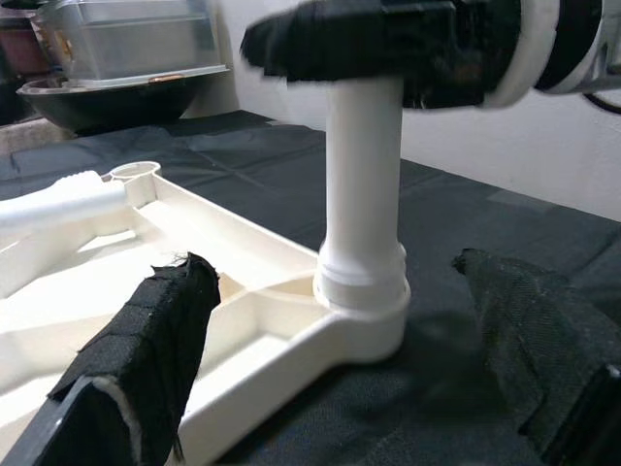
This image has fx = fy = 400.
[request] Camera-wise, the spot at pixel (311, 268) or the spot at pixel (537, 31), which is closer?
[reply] the spot at pixel (537, 31)
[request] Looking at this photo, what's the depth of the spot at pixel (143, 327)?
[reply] 3 inches
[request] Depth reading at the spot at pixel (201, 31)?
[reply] 31 inches
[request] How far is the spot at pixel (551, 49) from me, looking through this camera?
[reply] 6 inches
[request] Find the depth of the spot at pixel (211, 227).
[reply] 14 inches
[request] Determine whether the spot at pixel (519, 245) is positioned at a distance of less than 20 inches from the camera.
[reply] yes
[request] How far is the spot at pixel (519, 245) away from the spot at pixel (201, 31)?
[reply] 29 inches
